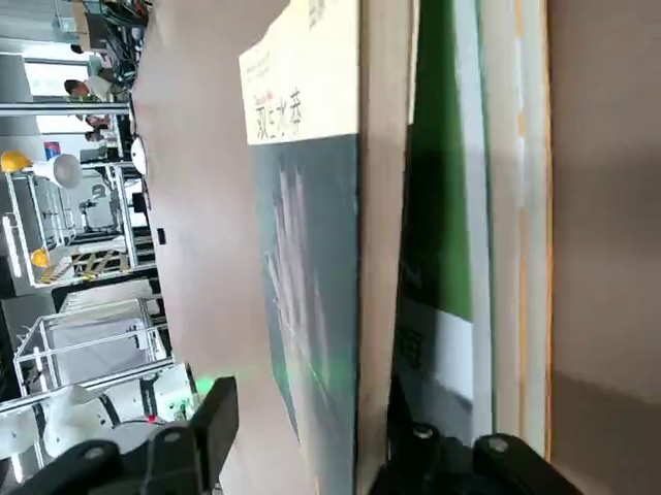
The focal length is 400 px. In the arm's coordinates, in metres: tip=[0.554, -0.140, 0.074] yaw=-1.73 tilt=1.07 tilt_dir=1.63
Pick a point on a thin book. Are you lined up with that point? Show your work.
Thin book: pixel (311, 259)
Where the gripper would land, going straight down: (317, 386)
Error right in the image ≈ -0.008 m
Error up in the image ≈ 0.050 m
Image right, in the arm's axes = (cos(yaw), sin(yaw)) = (cos(-1.73), sin(-1.73)) = (-0.159, -0.987)
Image up, in the arm's axes = (-sin(yaw), cos(yaw)) = (0.987, -0.159)
Move = error right · image right + error up · image up = -0.008 · (-0.159, -0.987) + 0.050 · (0.987, -0.159) = (0.051, 0.000) m
Goal = tip + move = (0.554, -0.140) + (0.051, 0.000) = (0.605, -0.140) m
Distance to move = √(0.051² + 0.000²) = 0.051 m
Lined up (within 0.02 m)? 0.051 ≥ 0.02, so no
